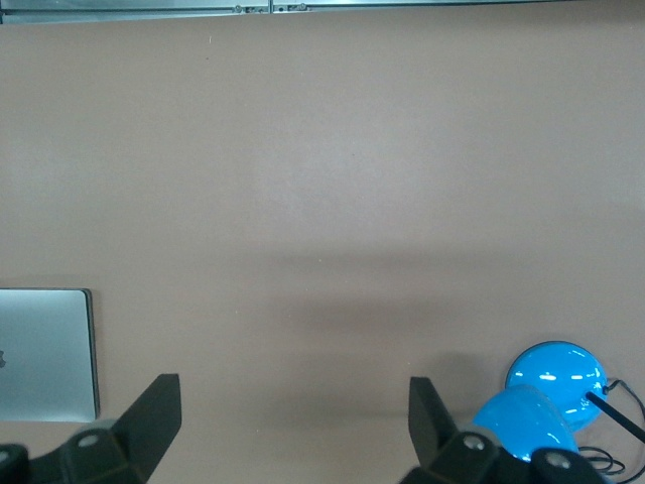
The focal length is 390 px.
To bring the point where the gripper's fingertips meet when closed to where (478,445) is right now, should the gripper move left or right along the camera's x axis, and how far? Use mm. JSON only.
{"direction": "right", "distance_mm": 51}

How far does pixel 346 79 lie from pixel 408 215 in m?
0.21

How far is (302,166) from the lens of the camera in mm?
556

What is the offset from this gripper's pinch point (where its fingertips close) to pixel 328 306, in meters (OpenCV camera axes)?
(0.015, 0.032, 0.412)

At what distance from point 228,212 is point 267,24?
0.27 metres

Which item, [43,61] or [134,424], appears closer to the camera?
[134,424]

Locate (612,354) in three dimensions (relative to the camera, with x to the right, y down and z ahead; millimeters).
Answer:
(416, 161, 560)

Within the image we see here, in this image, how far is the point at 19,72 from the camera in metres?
0.57

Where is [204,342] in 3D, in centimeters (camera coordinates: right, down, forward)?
(-18.4, 15.1, 59.3)

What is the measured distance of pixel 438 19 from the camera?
0.53 m

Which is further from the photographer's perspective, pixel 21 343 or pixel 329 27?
pixel 21 343

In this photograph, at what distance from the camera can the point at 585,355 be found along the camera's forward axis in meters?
0.55

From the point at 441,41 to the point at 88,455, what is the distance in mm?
584

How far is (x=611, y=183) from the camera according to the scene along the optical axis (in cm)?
53.5

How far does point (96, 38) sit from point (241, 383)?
549 mm

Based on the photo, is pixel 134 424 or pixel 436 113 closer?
pixel 134 424

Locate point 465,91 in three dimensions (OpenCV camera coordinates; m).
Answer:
(0.192, -0.209, 0.533)

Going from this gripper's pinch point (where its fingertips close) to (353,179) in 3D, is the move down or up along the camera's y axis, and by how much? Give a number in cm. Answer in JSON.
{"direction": "up", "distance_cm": 15.0}

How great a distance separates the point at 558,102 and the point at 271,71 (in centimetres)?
39.8

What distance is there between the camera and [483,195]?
21.51 inches

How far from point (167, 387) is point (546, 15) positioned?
628 millimetres

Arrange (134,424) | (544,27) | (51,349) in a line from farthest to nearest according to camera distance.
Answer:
(51,349) → (544,27) → (134,424)

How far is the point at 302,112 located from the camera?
54.8 centimetres

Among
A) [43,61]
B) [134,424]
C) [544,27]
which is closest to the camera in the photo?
[134,424]

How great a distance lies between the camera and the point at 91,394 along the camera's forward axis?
60.3 centimetres

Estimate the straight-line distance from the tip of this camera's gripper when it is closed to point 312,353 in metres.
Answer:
0.43

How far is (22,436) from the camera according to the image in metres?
0.63
